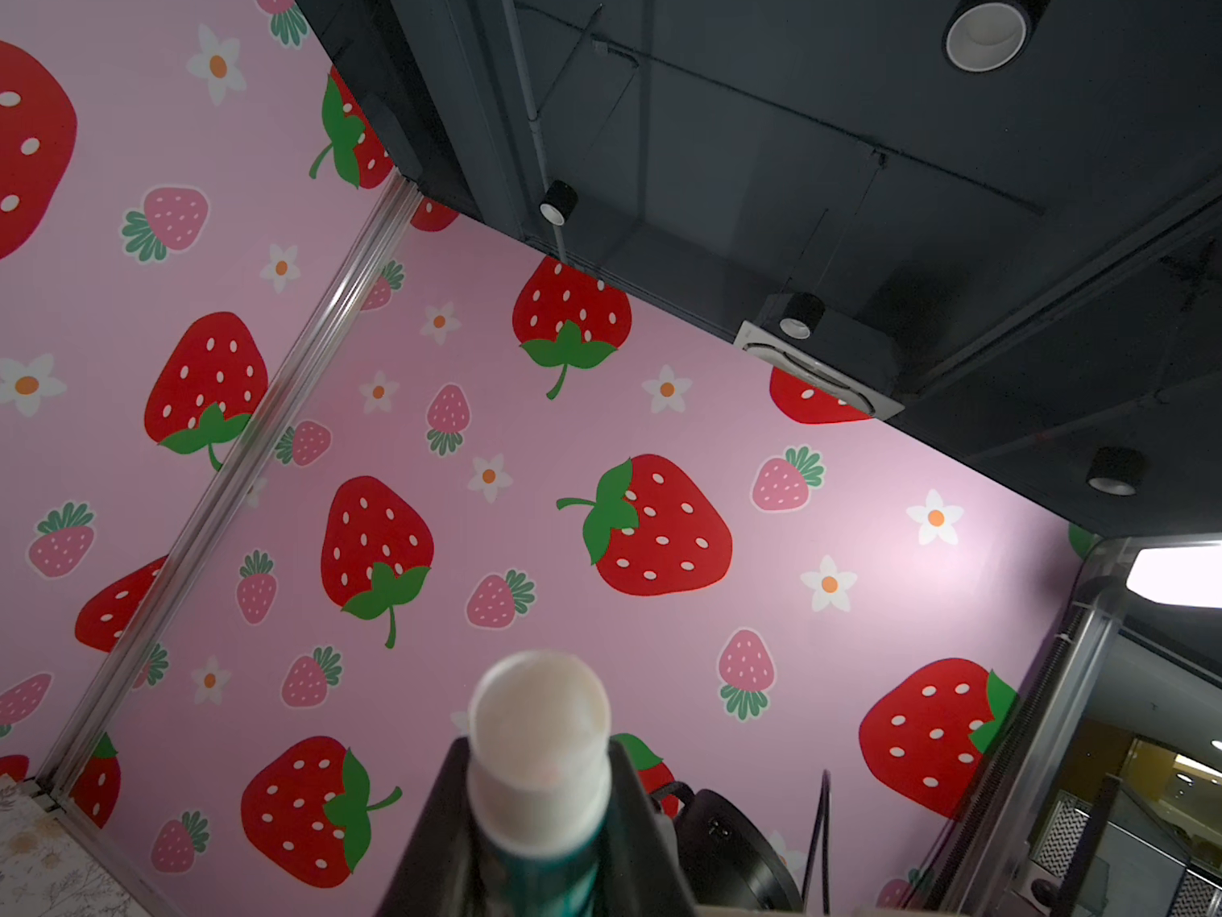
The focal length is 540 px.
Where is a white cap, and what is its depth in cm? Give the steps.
Location: (536, 703)
Edges: (471, 754), (606, 754)
Apparent size = 606 - 471 = 135 px
True size ≈ 1.7 cm
Distance = focal length · true size / apparent size = 540 · 1.7 / 135 = 6.8 cm
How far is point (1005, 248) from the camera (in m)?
2.359
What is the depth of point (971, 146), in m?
2.102
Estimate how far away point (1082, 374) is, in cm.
248.3
